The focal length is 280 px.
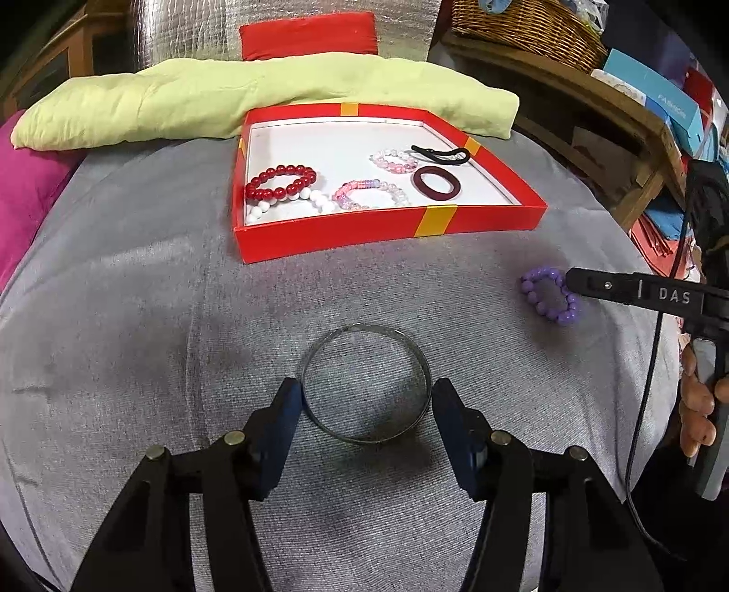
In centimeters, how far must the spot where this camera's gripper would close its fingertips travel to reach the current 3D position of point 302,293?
6.5

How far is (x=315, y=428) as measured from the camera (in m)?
0.119

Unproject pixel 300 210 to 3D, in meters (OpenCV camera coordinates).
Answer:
(-0.048, -0.078, 0.200)

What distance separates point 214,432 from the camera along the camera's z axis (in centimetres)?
10.9

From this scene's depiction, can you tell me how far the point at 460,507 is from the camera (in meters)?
0.103

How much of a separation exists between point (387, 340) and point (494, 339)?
67mm

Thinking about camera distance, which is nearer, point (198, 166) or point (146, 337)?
point (146, 337)

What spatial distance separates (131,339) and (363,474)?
0.153 meters

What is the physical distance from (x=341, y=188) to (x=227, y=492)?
0.722ft

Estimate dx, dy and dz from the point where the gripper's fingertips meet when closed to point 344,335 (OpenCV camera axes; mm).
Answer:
(-10, -23, 17)

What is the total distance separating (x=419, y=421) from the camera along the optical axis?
126 millimetres

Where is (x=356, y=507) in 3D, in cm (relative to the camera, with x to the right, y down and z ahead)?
(-0.3, 8.5, 10.1)

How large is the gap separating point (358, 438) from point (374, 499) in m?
0.030

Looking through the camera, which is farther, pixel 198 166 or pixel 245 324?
pixel 198 166

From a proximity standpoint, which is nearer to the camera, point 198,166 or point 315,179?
point 315,179

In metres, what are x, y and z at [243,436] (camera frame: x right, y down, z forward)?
(-0.033, 0.034, 0.066)

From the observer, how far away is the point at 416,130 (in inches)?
13.48

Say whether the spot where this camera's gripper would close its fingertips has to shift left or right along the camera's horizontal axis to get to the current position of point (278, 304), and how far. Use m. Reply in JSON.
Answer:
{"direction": "left", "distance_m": 0.049}

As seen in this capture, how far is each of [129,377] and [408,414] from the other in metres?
0.154

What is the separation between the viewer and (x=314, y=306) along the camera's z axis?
156 millimetres

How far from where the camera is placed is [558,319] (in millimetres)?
168

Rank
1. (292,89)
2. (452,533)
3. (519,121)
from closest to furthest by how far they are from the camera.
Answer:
(452,533) < (292,89) < (519,121)

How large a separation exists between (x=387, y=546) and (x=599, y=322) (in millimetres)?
237

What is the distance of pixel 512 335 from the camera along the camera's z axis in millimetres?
160

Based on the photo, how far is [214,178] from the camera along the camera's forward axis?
0.227 metres

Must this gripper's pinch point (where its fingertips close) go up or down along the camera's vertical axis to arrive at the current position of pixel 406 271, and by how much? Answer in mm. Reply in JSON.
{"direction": "up", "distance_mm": 62}

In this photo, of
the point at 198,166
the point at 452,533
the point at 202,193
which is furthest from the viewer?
the point at 198,166
